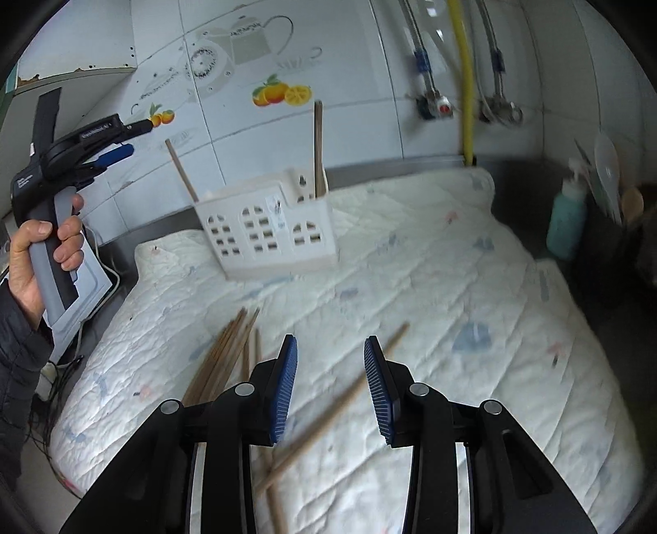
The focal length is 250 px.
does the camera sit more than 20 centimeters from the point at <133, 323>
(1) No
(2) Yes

2

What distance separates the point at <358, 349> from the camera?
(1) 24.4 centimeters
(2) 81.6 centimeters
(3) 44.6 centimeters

1

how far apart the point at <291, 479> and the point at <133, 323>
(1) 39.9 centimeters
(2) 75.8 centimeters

1

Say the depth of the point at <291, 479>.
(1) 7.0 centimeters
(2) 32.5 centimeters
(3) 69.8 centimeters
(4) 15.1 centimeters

4

